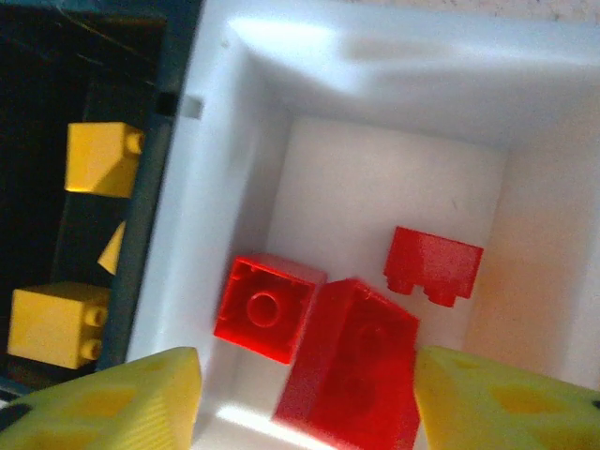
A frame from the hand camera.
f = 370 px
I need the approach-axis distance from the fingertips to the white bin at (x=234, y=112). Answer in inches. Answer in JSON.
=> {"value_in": 2.2}
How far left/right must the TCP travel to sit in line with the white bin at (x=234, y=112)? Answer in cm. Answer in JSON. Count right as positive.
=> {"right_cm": -2.3}
